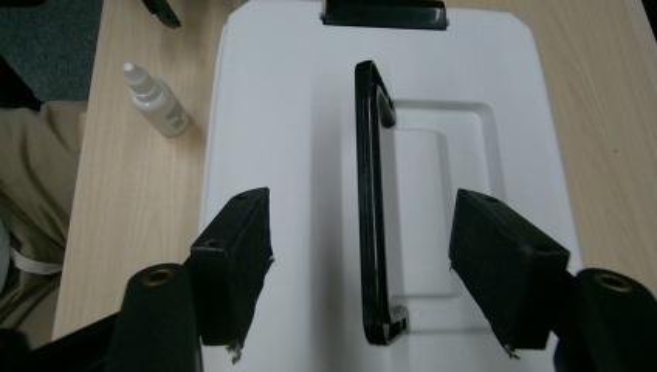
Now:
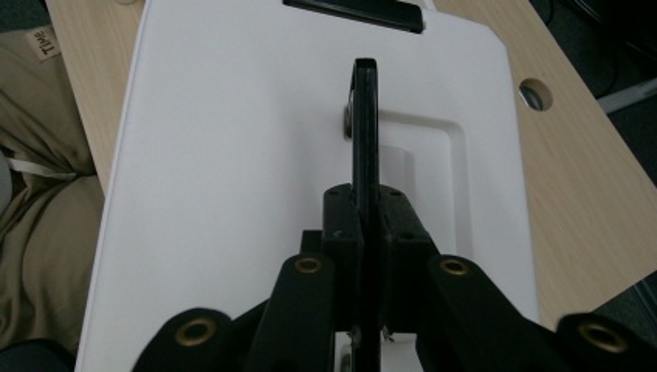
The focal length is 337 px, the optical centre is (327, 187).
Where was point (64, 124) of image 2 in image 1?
hidden
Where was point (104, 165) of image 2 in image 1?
hidden
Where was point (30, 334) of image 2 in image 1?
out of view
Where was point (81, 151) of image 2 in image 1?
hidden
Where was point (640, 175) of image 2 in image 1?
out of view
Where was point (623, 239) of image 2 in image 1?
out of view
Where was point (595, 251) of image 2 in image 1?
out of view
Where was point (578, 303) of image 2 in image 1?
out of view
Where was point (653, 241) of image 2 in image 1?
out of view
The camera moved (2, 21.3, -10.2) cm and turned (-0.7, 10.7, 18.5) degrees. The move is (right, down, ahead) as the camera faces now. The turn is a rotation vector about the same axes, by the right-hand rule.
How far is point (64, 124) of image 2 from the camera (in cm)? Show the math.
In image 1: hidden, so can't triangulate
Depth by eye ≈ 43.5 cm
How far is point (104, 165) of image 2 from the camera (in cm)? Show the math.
In image 1: hidden, so can't triangulate
Depth by eye ≈ 32.7 cm
